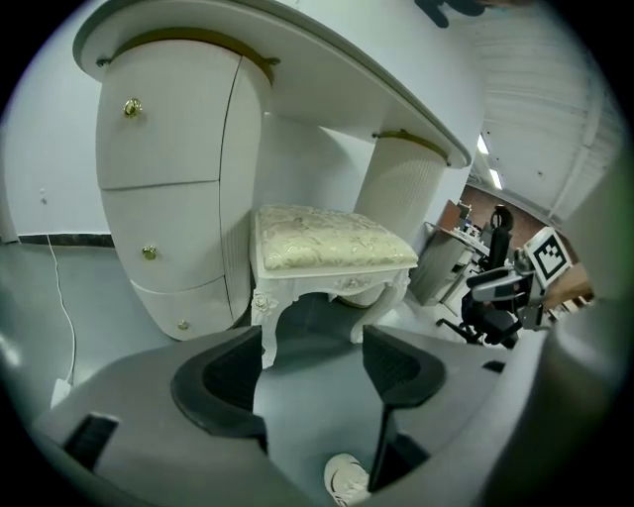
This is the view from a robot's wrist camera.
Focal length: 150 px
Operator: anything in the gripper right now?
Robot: No, the gripper's jaws are open and empty.
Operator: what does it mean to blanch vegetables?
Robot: Boil briefly, then chill in ice water
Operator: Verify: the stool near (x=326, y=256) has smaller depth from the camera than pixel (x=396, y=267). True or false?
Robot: true
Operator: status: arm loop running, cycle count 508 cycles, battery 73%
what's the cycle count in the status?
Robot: The cycle count is 508 cycles.
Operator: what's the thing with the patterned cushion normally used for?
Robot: It's normally used for sitting on.
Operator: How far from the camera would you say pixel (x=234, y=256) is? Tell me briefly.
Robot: It's about 367 mm away.
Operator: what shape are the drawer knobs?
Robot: The drawer knobs are roundish.
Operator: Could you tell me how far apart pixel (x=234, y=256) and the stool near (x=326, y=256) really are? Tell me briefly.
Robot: My estimate is 278 mm.
